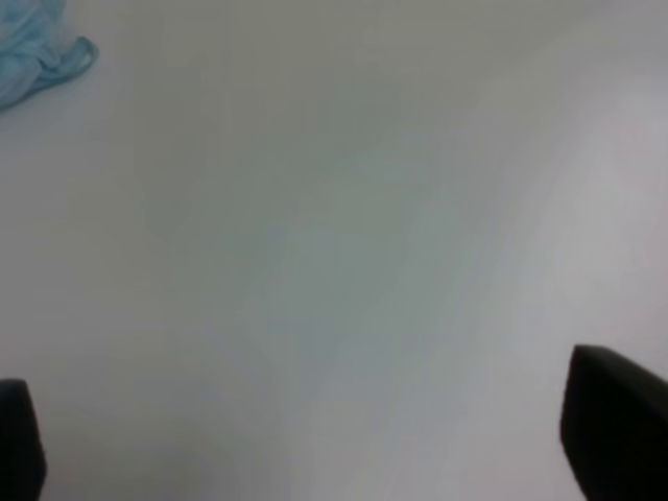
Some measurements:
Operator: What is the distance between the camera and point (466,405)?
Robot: 364 mm
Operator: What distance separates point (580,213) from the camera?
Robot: 436 mm
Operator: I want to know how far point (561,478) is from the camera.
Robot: 342 mm
